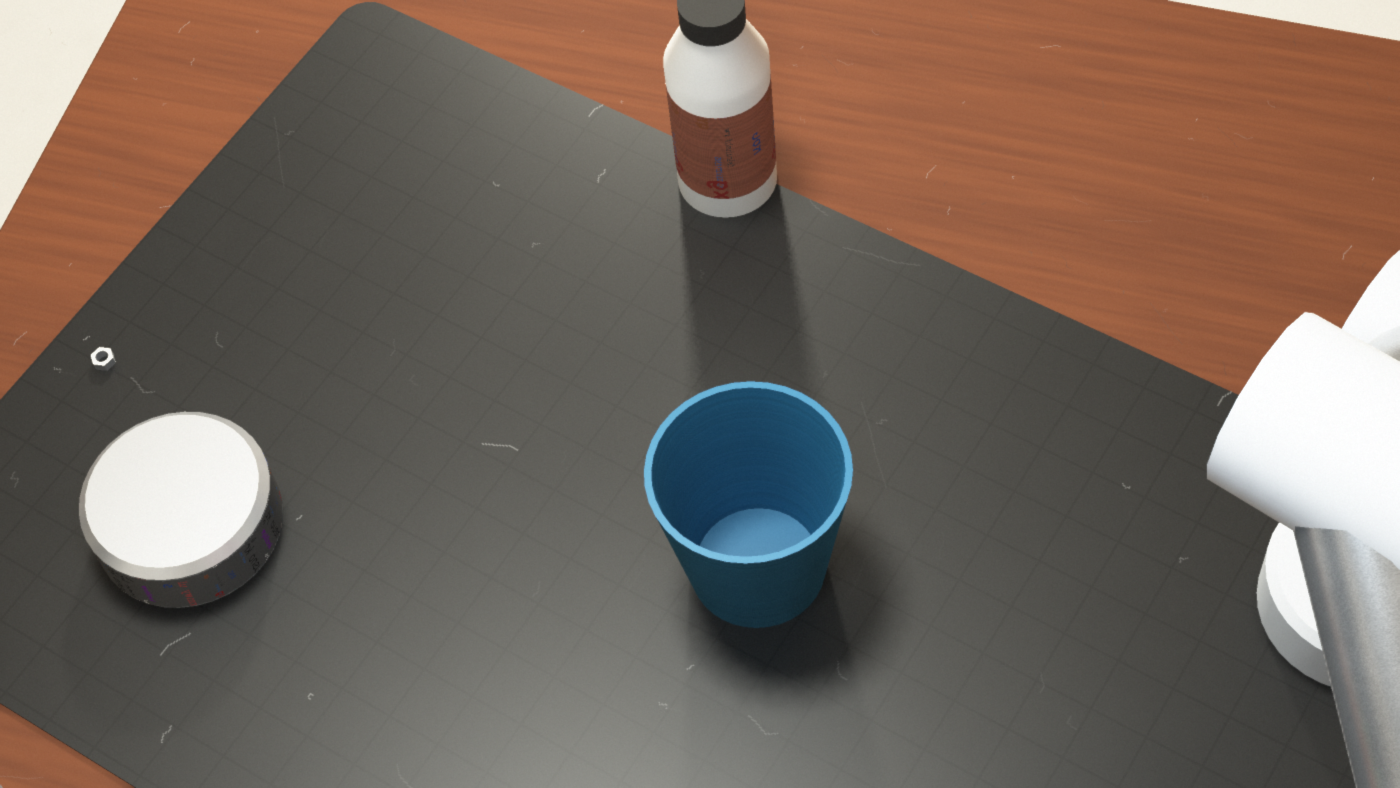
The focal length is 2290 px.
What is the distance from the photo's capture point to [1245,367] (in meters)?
1.05

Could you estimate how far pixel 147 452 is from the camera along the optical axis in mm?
1020

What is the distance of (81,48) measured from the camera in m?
2.28

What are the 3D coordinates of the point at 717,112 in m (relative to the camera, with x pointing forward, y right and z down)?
(1.041, 0.008, -0.128)

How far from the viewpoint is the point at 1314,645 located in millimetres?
938

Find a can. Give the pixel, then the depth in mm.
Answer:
[181,509], 1003 mm

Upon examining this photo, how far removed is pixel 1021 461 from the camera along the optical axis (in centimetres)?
102.8

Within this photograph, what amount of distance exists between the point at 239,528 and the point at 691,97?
0.28 meters

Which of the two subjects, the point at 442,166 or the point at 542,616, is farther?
the point at 442,166

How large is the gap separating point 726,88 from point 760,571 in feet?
0.77

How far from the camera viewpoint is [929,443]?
1036 millimetres

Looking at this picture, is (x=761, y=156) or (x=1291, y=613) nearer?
(x=1291, y=613)

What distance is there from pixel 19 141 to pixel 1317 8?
4.120ft

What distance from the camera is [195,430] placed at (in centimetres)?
102.4

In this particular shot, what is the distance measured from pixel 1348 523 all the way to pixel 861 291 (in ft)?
1.32

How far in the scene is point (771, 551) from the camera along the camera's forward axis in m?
1.01

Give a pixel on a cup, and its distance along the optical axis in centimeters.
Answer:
(750, 497), 101.3 centimeters

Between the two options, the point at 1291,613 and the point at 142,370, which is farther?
the point at 142,370

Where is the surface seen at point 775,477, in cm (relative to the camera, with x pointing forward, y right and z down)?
(100.0, 3.3, 3.6)
